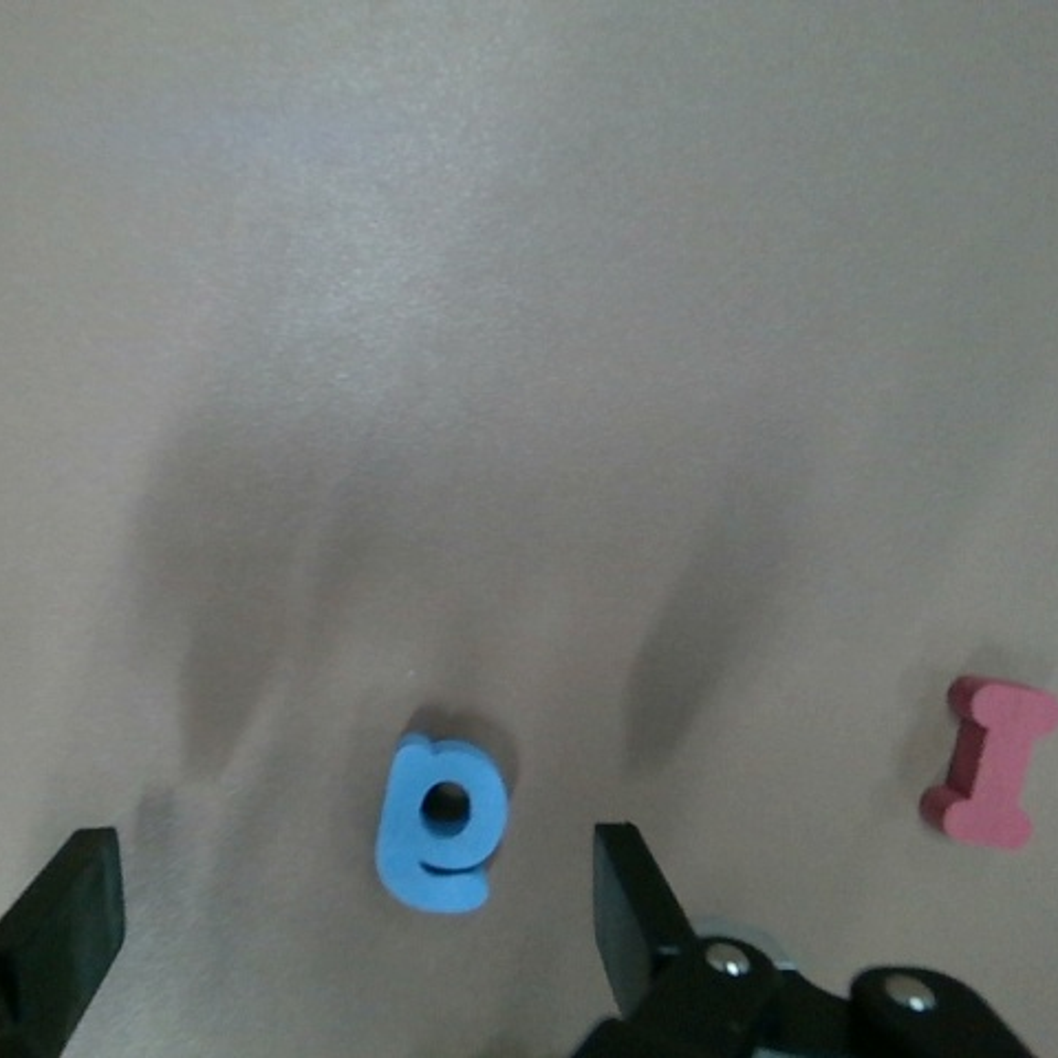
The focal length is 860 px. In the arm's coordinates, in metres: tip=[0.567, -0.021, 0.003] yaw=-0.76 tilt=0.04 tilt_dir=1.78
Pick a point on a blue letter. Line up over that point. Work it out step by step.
Blue letter: pixel (437, 823)
Spot straight below the gripper: (361, 828)
Offset right in the image ≈ 0.014 m
Offset up in the image ≈ 0.001 m
Image right, in the arm's axes = (cos(yaw), sin(yaw)) = (cos(-0.76), sin(-0.76)) = (0.725, -0.689)
Image up, in the arm's axes = (-sin(yaw), cos(yaw)) = (0.689, 0.725)
Move = offset right × image right + offset up × image up = 0.014 × (0.725, -0.689) + 0.001 × (0.689, 0.725) = (0.011, -0.009) m
New position = tip + move = (0.567, -0.021) + (0.011, -0.009) = (0.578, -0.030) m
Length of the move = √(0.011² + (-0.009)²) = 0.014 m
Lined up already (within 0.02 m)? 0.014 < 0.02, so yes
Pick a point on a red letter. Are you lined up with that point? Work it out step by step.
Red letter: pixel (988, 761)
Spot straight below the gripper: (361, 828)
Offset right in the image ≈ 0.121 m
Offset up in the image ≈ 0.014 m
Image right, in the arm's axes = (cos(yaw), sin(yaw)) = (cos(-0.76), sin(-0.76)) = (0.725, -0.689)
Image up, in the arm's axes = (-sin(yaw), cos(yaw)) = (0.689, 0.725)
Move = offset right × image right + offset up × image up = 0.121 × (0.725, -0.689) + 0.014 × (0.689, 0.725) = (0.097, -0.073) m
New position = tip + move = (0.567, -0.021) + (0.097, -0.073) = (0.664, -0.094) m
Length of the move = √(0.097² + (-0.073)²) = 0.121 m
Lined up (within 0.02 m)? 0.121 ≥ 0.02, so no
